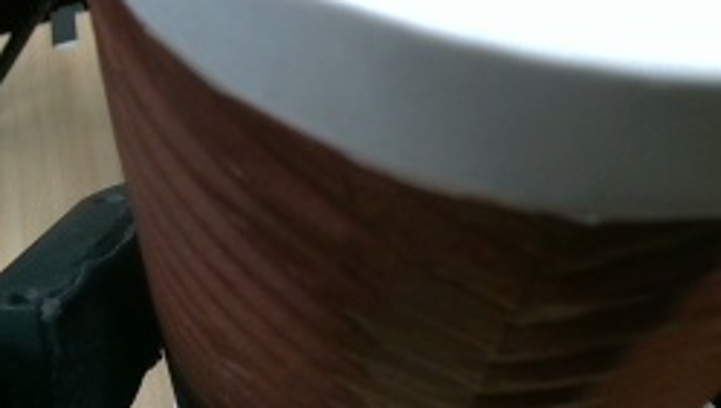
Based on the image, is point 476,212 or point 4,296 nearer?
point 476,212

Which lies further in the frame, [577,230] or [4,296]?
[4,296]

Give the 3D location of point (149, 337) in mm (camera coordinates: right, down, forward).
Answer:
(-27, 17, 82)

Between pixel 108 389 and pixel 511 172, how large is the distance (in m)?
0.06

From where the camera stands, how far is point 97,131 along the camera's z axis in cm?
44.8

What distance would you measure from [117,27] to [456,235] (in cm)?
2.9

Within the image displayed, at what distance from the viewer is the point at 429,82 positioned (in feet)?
0.12

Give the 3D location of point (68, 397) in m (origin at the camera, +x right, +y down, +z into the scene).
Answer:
(-0.031, 0.020, 0.067)

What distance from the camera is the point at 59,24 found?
521mm

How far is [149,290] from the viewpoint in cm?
7.4

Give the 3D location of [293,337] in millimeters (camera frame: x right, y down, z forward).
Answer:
(-6, 11, 54)

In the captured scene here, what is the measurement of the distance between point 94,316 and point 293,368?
27 millimetres

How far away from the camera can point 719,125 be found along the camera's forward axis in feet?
0.12

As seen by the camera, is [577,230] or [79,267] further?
[79,267]

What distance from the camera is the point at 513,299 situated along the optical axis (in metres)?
0.04

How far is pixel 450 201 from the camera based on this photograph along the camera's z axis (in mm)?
40

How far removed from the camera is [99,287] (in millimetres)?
71

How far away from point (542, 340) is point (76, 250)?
53 mm

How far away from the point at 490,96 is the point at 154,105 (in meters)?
0.03

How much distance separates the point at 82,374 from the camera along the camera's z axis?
0.07 metres
